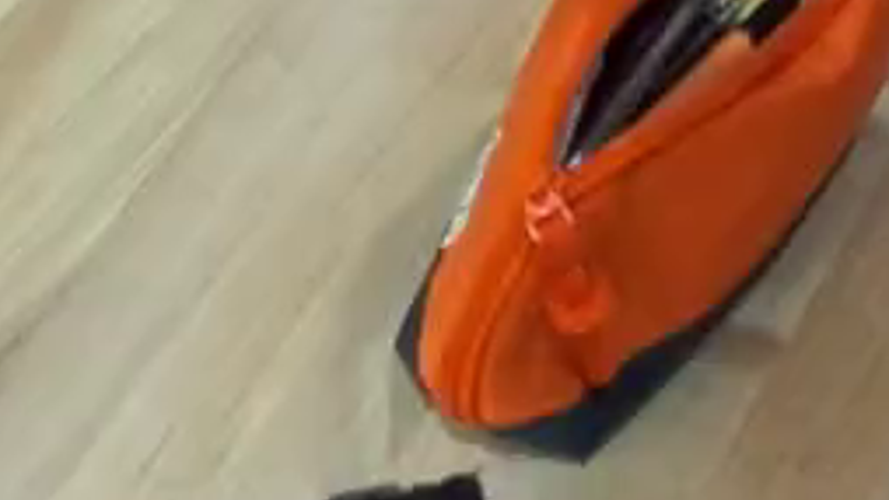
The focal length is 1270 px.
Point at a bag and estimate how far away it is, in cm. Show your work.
Position in the image: (757, 85)
Opposite edges: (534, 44), (813, 198)
Size in the image = sqrt((813 - 534)^2 + (198 - 44)^2) = 319 px
Actual size: about 9.5 cm
Depth = focal length * actual size / size in the image = 1270 * 9.5 / 319 = 37.8 cm
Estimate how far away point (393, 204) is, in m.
0.45
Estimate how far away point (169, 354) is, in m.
0.43
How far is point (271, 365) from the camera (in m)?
0.43
